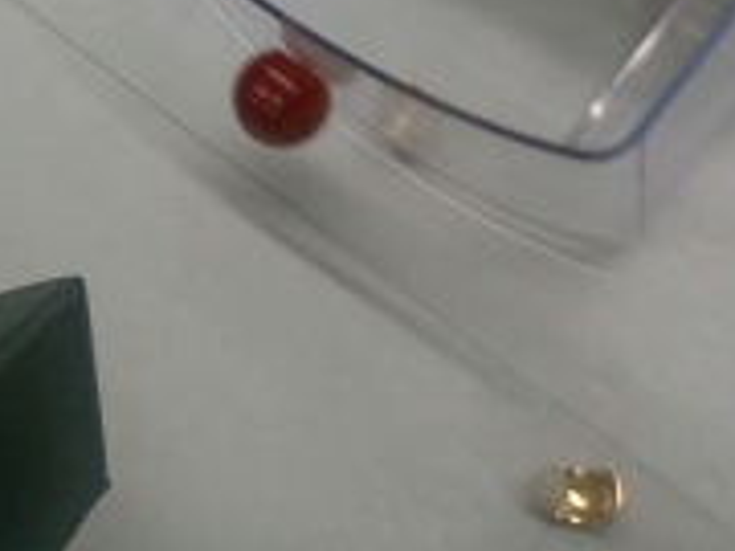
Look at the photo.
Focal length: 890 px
Question: Give the depth of the point at (x=471, y=385) relative to the camera.
Options: 16cm | 8cm
Answer: 16cm

Question: Using depth, how far is the point at (x=418, y=222) from the point at (x=332, y=26)?
Options: 8cm | 5cm
Answer: 5cm

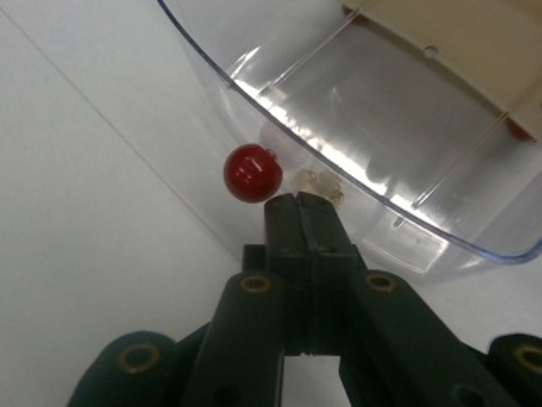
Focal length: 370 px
Question: Give the depth of the point at (x=266, y=273) relative to the camera.
Options: 16cm | 33cm | 70cm | 8cm
Answer: 8cm

Question: Using depth, how far is the point at (x=94, y=56) from the point at (x=381, y=19)?
Options: 8cm | 14cm
Answer: 14cm

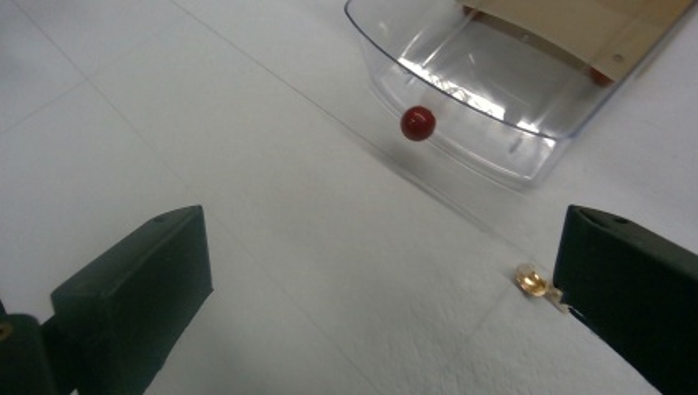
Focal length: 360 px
Question: Give the depth of the point at (x=442, y=130) relative to the camera.
Options: 72cm | 21cm | 39cm | 135cm
Answer: 21cm

Question: Using depth, how far is the point at (x=442, y=130) from the point at (x=613, y=71)?
Options: 10cm | 19cm | 5cm | 37cm
Answer: 10cm

